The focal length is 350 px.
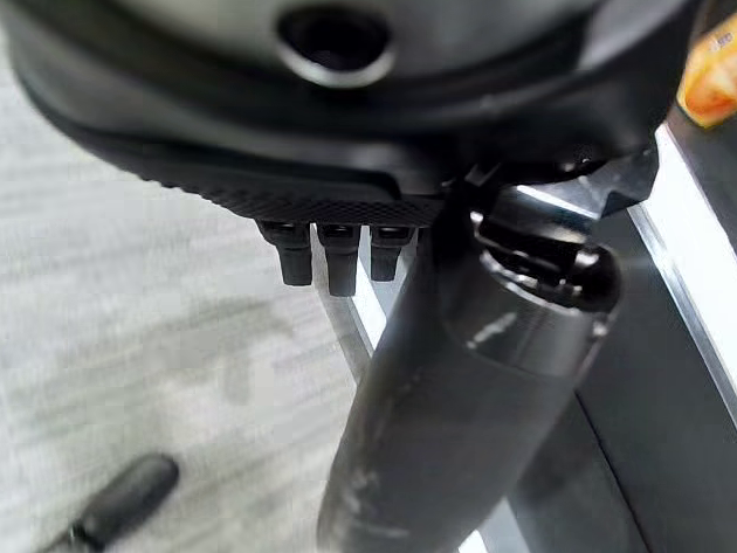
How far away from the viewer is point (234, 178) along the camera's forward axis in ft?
0.20

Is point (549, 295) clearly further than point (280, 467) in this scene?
No

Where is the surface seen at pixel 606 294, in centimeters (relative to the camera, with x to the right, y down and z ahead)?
(4.5, 0.3, 6.5)

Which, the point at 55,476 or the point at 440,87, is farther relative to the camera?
the point at 55,476

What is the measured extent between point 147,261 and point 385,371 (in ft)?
1.92

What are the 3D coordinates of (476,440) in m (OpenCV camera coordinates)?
(0.024, 0.036, 0.076)

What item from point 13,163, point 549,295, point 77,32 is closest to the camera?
point 77,32

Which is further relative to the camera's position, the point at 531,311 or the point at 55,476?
the point at 55,476

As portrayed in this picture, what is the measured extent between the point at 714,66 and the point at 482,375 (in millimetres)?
353

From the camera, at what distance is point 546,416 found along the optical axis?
0.231 ft

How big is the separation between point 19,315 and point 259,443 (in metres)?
0.37

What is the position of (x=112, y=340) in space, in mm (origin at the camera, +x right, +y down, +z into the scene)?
(-365, 92, 520)

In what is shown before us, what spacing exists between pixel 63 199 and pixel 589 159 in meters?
0.70

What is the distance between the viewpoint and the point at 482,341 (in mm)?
68

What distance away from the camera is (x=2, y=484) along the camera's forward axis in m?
0.44

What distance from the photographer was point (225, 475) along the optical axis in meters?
0.52

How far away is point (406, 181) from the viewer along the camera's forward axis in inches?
2.53

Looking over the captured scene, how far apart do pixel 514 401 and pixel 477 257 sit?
3.0cm

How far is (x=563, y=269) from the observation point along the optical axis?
0.07 m

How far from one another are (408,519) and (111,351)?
1.860 ft

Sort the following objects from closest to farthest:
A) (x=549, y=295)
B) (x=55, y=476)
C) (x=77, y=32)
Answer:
(x=77, y=32), (x=549, y=295), (x=55, y=476)

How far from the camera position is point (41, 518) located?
446 millimetres

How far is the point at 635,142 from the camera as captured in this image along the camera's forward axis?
0.195 ft
